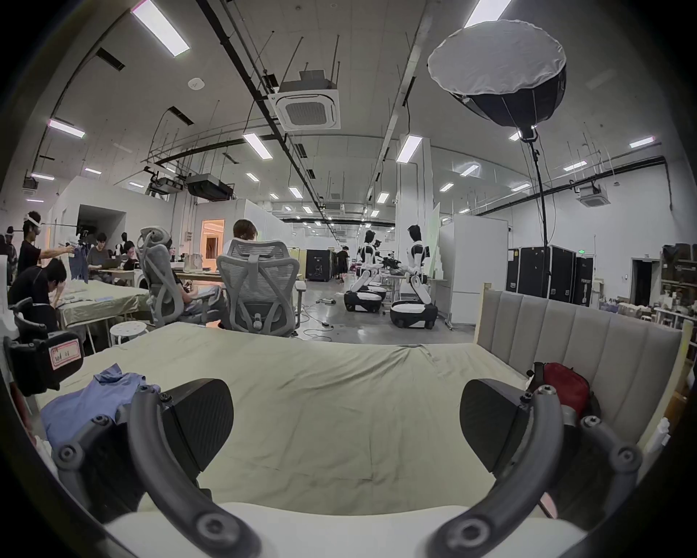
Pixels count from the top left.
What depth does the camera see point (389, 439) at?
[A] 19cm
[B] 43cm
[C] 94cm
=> B
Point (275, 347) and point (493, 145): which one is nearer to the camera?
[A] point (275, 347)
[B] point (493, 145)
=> A
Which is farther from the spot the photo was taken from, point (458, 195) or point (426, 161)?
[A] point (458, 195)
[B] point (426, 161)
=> A
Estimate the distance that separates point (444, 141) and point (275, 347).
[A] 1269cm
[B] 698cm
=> B
